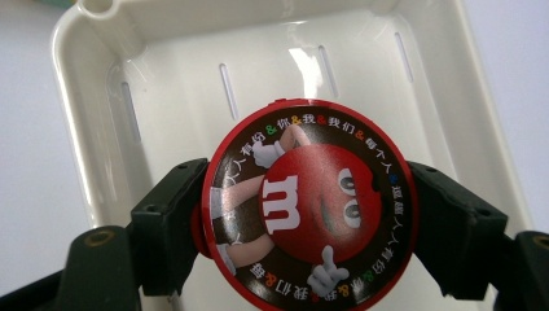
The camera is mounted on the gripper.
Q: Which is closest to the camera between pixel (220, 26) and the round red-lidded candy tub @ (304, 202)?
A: round red-lidded candy tub @ (304, 202)
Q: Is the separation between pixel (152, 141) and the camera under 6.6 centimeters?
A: no
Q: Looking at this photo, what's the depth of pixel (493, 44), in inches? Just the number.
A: 8
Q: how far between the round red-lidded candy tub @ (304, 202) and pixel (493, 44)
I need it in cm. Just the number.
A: 22
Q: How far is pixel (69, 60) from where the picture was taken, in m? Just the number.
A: 0.12
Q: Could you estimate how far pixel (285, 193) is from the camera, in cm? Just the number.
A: 8
